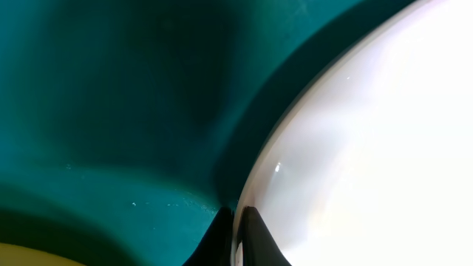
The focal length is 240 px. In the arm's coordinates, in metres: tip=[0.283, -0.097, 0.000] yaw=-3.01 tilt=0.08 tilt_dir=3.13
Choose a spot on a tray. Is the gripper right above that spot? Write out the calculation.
Tray: pixel (369, 148)
Where the gripper would land: (234, 208)
Gap right in the image: about 0.055 m
Gap up in the image: about 0.025 m
Image right, in the arm's axes = (cos(yaw), sin(yaw)) = (cos(-3.01), sin(-3.01)) = (-0.991, -0.131)
Image up, in the arm's axes = (-sin(yaw), cos(yaw)) = (0.131, -0.991)
Move = gap right * image right + gap up * image up = 0.055 * (-0.991, -0.131) + 0.025 * (0.131, -0.991) = (-0.051, -0.032) m
Goal = tip + move = (0.283, -0.097) + (-0.051, -0.032) = (0.232, -0.129) m
Distance to move = sqrt((-0.051)^2 + (-0.032)^2) = 0.060 m
Lined up (within 0.02 m)? 0.060 >= 0.02, so no
